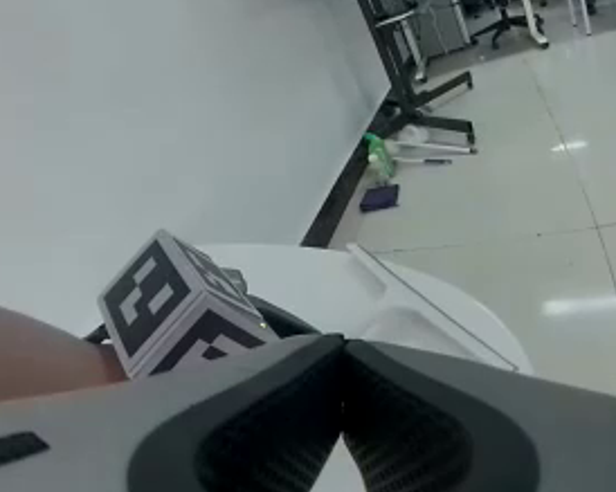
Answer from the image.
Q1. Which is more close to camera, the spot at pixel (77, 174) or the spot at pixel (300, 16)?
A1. The spot at pixel (77, 174) sits closer.

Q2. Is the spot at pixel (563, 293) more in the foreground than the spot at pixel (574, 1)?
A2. Yes

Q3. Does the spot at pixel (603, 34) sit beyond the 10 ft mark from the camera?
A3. No

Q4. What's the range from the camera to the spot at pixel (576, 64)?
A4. That's 4.4 ft.

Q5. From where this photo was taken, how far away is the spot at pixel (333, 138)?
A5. Roughly 4.6 ft.

